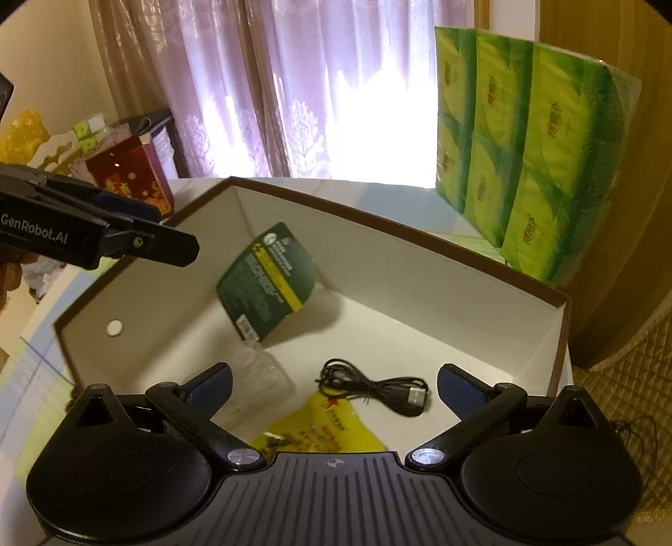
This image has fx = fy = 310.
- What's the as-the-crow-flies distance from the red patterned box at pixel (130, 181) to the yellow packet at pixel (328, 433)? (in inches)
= 18.0
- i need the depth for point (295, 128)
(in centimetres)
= 120.9
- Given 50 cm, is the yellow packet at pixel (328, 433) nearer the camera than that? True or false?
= true
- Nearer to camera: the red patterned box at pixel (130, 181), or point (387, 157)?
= red patterned box at pixel (130, 181)
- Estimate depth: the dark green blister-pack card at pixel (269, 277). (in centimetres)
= 28.9
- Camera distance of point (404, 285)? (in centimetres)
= 25.8
